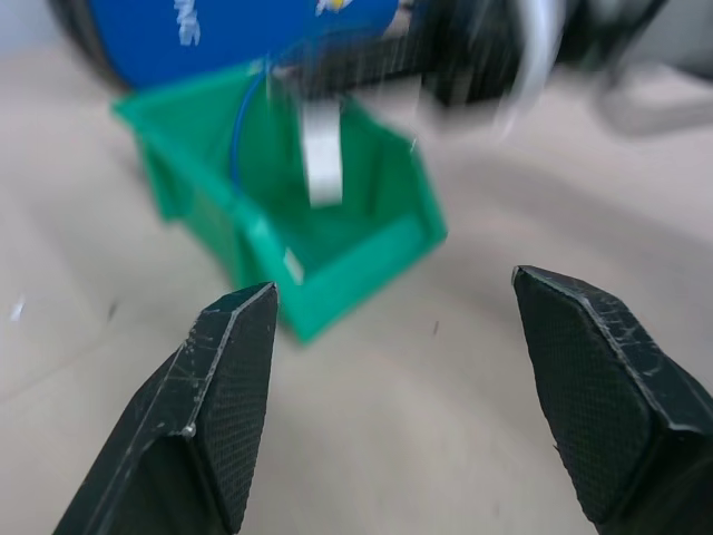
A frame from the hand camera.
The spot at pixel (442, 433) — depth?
Looks like 20.5 cm.
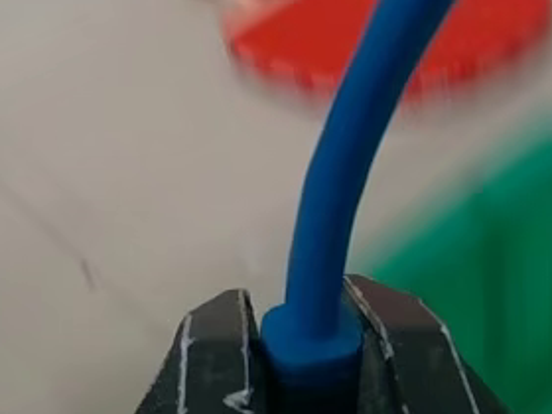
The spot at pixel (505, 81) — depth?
Looks like 36.1 cm.
